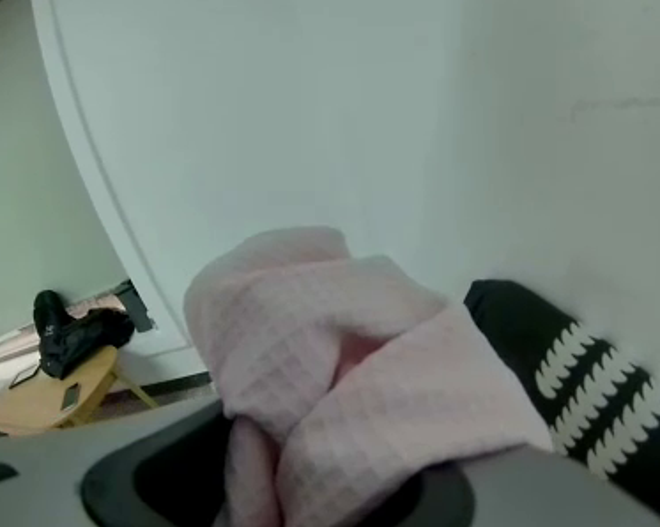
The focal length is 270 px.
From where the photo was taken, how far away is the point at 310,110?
35.05 inches

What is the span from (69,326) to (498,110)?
1.685 metres

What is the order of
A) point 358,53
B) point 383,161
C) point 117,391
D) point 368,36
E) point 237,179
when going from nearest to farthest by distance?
point 368,36 → point 358,53 → point 383,161 → point 237,179 → point 117,391

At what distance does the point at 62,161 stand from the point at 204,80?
791 mm

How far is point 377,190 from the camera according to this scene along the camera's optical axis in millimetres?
883

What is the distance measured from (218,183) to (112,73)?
600mm

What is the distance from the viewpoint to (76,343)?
0.811 metres

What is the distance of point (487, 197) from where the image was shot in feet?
1.473

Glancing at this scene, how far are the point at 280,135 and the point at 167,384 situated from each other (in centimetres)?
132.7

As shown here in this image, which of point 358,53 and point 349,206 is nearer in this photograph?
point 358,53

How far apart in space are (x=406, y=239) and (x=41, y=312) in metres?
1.797

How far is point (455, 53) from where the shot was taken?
0.365m

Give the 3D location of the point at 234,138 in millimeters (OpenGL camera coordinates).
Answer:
(-328, 451, -864)

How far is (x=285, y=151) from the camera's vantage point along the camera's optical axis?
92.3cm

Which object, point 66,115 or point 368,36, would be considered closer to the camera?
point 368,36

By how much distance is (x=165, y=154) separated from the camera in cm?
81.9

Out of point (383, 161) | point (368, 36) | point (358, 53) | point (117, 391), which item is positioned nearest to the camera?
point (368, 36)

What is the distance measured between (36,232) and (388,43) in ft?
5.510

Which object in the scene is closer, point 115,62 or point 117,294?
point 115,62

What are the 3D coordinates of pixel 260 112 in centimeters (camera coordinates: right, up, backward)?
(-22.8, 53.9, -85.5)

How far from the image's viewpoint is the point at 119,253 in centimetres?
89.0

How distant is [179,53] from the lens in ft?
2.322

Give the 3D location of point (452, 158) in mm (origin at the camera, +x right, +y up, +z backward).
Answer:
(241, 202, -497)
